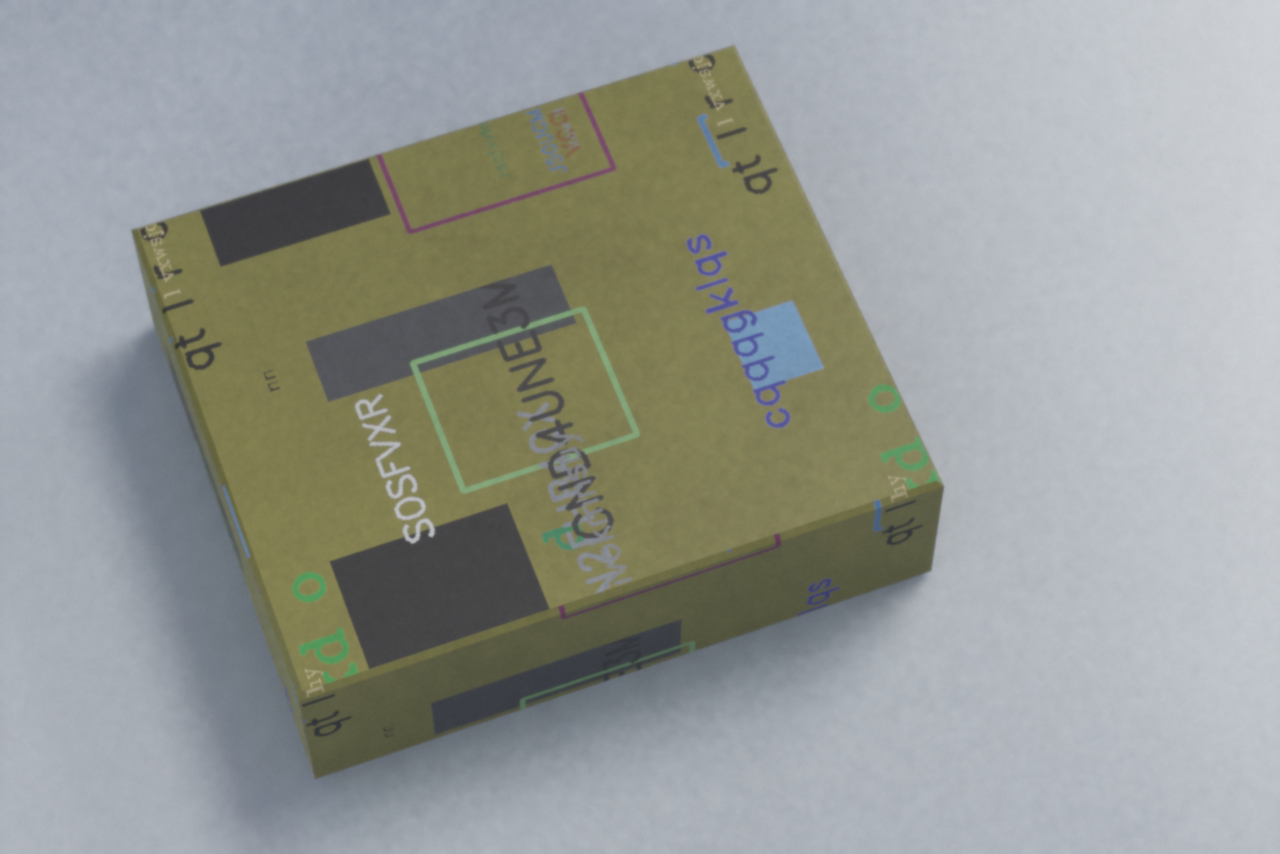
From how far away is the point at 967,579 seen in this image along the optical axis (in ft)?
1.53

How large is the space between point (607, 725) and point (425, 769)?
0.03 metres

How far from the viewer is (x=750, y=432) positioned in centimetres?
44.9

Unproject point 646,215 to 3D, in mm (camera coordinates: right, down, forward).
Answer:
(1, -28, 466)

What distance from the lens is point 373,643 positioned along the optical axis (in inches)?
17.10

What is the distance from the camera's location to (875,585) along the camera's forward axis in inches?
18.27

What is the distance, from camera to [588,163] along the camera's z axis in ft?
1.54

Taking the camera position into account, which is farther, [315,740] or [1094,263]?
[1094,263]

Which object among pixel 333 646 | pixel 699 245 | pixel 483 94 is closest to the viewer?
pixel 333 646

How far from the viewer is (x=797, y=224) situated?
46.5 centimetres

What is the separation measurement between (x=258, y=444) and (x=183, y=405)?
3.2 cm

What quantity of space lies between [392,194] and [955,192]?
84 mm

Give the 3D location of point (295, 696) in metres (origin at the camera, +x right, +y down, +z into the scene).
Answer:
(-0.043, 0.034, 0.435)

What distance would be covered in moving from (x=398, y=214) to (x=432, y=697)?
67 millimetres

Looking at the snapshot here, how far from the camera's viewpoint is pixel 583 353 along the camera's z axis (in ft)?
1.49

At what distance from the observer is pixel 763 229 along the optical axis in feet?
1.52

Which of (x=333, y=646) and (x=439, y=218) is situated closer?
(x=333, y=646)
